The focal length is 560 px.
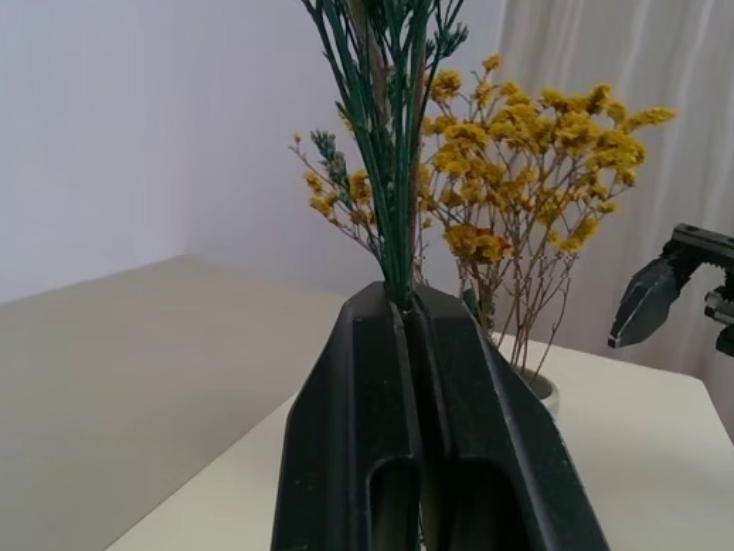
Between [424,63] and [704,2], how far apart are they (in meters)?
1.432

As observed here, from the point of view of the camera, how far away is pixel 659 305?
24.6 cm

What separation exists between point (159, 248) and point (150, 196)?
8.4cm

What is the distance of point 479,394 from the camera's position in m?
0.067

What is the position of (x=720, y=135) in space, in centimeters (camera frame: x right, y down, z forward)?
(77.3, -30.8, 124.1)

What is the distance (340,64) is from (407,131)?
0.056 ft

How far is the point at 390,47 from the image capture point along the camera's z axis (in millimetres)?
90

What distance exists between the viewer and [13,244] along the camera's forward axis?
60.2 centimetres

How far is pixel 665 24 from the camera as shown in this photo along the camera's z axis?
1.241 m

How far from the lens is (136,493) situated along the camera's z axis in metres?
0.380

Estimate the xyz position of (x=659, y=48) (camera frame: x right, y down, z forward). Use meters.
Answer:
(0.654, -0.509, 1.255)

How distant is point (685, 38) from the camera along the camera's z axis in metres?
1.231

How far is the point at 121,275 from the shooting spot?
79.9 centimetres

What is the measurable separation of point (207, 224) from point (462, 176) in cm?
70.7

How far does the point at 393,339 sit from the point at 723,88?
4.725 feet

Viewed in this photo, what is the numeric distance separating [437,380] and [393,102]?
4.6cm

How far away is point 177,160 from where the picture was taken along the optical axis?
32.28 inches

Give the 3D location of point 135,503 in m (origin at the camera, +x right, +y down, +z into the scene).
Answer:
(-0.155, 0.153, 0.371)
